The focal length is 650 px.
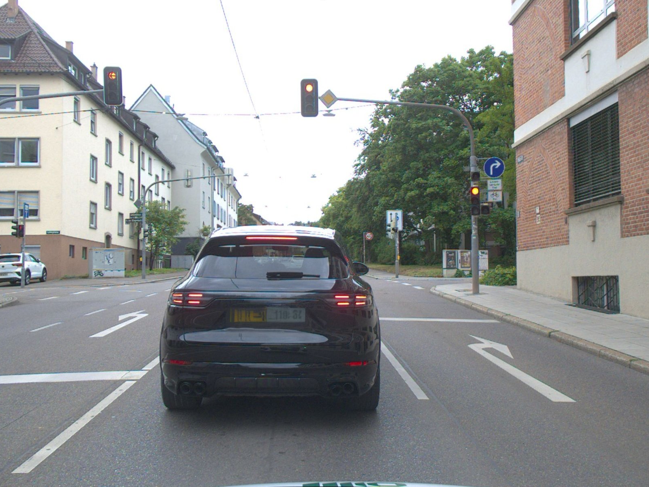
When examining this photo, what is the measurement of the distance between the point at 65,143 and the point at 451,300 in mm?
26860

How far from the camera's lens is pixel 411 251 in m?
61.1

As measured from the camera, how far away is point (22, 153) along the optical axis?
3706 cm

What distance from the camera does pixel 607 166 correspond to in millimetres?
14536

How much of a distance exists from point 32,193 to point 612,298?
32132 mm

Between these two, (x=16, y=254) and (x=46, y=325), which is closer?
(x=46, y=325)

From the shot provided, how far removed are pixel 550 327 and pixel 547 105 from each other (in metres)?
7.89

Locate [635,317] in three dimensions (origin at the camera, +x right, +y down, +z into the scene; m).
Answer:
(6.00, 1.36, 12.71)

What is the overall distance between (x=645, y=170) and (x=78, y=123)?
34.5 metres

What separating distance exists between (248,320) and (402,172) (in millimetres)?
39275

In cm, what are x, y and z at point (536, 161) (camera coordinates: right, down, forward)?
(598, -219, 1848)

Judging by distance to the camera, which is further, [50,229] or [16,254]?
[50,229]

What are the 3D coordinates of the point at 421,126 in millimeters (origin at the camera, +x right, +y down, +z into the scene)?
(6055, -6987, 41076)

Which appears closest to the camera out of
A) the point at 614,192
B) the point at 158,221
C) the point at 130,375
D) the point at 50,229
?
the point at 130,375

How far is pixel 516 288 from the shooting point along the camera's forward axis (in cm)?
2014

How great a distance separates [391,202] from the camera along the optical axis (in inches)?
1724

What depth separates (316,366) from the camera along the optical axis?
5.25m

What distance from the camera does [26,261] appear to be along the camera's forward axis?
30.3 meters

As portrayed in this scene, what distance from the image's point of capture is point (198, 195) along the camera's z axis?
224 feet

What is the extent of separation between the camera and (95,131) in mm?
43087

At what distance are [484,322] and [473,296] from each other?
16.4 ft

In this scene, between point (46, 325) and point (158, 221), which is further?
point (158, 221)

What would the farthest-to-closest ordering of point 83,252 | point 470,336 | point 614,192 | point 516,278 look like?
point 83,252 → point 516,278 → point 614,192 → point 470,336
